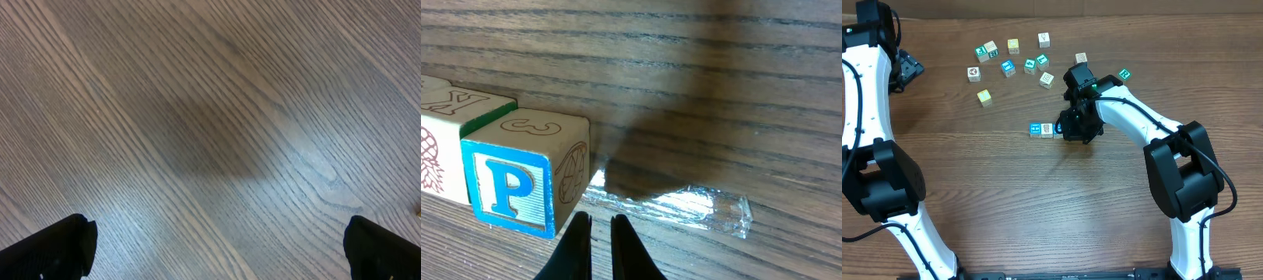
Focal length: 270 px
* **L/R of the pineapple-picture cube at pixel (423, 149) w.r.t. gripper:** left
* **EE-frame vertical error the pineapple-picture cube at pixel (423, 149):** 1 in up
